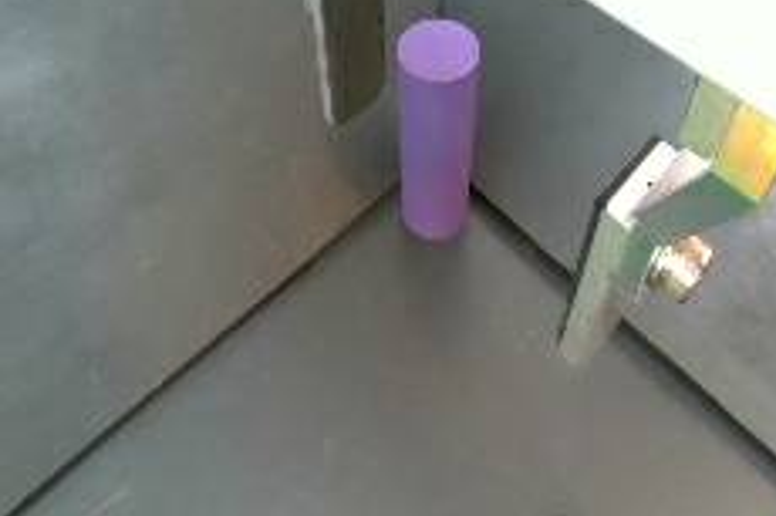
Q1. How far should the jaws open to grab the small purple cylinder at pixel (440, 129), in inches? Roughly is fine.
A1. approximately 2 inches

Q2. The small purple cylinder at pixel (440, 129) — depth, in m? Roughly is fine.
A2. approximately 0.32 metres

